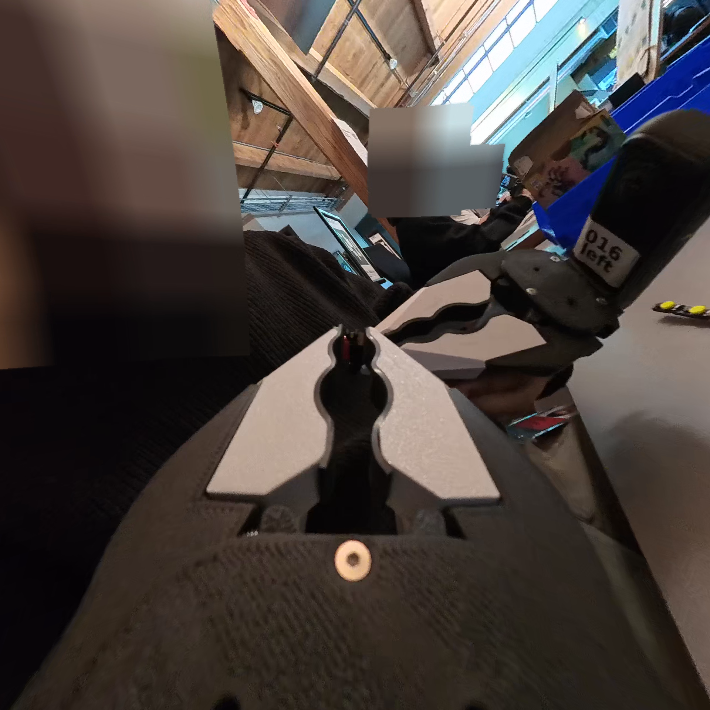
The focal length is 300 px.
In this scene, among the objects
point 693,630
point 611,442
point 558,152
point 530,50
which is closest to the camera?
point 693,630

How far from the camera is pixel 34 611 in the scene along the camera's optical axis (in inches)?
6.16

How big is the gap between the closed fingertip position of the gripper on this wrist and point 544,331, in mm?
108

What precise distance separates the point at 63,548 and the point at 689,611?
0.302 m

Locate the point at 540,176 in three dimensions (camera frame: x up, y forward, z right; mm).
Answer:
(330, 551, 343)

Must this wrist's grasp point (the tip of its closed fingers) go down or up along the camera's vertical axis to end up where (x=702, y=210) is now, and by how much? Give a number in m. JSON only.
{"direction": "up", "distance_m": 0.047}

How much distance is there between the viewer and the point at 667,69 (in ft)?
2.043

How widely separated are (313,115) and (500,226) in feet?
5.195

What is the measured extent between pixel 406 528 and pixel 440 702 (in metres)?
0.031

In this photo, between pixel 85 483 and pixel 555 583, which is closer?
pixel 555 583

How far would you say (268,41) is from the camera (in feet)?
5.990

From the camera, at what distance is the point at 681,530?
5.59 inches

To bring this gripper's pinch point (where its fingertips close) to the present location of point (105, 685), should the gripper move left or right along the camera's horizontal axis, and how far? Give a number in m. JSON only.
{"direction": "left", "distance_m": 0.032}

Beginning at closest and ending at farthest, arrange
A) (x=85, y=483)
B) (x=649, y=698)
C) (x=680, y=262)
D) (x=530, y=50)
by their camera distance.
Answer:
(x=649, y=698), (x=85, y=483), (x=680, y=262), (x=530, y=50)

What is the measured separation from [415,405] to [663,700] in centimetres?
6.2

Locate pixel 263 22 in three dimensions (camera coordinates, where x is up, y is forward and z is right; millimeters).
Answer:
(2485, 2225, -681)

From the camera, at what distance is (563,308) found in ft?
0.569

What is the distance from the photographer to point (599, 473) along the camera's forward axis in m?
0.248

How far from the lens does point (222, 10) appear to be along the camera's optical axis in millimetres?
1816

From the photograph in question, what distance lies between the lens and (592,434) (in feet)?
0.712

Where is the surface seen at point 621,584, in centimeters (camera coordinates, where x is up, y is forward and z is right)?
(-12.0, 15.5, 13.9)

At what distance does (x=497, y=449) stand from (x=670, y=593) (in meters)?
0.139

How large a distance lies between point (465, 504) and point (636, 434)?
8.21 inches

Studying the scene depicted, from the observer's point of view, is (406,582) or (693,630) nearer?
(406,582)

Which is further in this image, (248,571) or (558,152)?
(558,152)

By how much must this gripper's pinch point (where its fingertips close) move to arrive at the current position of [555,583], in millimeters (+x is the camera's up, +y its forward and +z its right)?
(-53, -102, 34)

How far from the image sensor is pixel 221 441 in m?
0.075
